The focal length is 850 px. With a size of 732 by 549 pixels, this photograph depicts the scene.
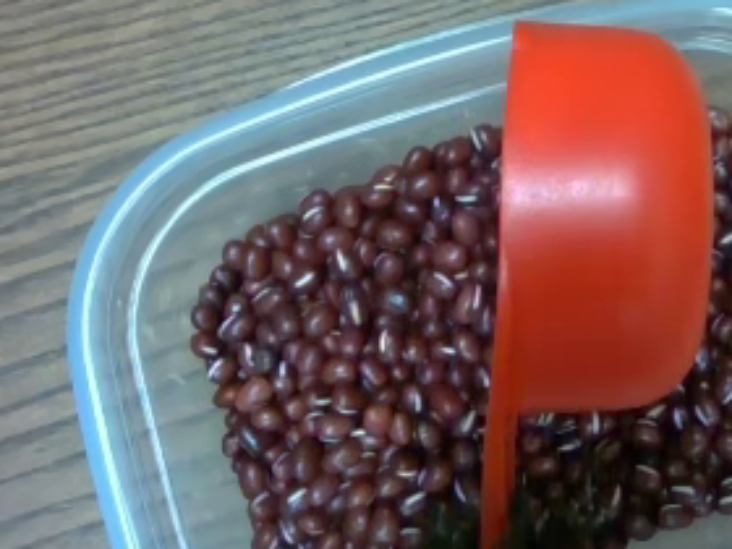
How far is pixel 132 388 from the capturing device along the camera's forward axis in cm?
16.2

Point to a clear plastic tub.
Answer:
(129, 304)

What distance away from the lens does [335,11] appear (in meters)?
0.24

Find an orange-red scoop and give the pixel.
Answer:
[599,223]

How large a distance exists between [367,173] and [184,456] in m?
0.07

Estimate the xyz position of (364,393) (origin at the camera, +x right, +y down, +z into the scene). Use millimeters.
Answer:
(0, 24, 174)

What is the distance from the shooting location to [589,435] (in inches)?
6.88

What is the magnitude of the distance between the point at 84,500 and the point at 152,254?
97 millimetres

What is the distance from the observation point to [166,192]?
160 millimetres

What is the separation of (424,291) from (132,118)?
109 mm

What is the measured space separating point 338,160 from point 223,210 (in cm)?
2.4

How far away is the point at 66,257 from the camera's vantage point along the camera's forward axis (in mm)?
239

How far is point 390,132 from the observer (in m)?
0.17

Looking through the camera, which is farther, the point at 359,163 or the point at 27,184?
the point at 27,184

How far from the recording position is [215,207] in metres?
0.17

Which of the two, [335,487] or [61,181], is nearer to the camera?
[335,487]

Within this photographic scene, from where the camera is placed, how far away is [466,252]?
0.560ft

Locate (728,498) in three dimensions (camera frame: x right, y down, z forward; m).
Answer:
(0.074, 0.046, 0.166)

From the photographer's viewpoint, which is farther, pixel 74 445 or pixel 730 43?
pixel 74 445
